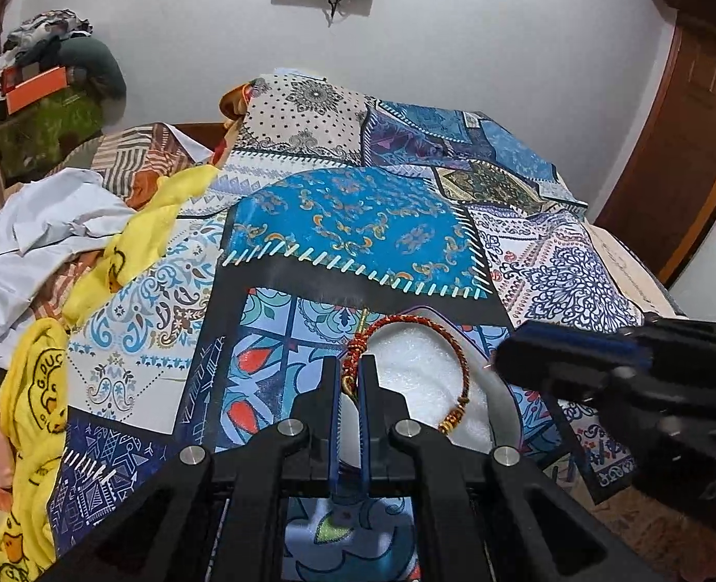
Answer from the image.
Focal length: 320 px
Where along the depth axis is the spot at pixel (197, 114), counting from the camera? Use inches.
Close to 46.5 in.
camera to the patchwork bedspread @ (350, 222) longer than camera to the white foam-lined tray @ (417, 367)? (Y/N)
Y
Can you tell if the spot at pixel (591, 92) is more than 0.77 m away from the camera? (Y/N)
Y
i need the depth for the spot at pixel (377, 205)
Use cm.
Looks like 29.5 cm.
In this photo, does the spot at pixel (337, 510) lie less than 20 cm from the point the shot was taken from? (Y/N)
Y
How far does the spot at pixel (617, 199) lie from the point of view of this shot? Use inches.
Close to 62.2 in.
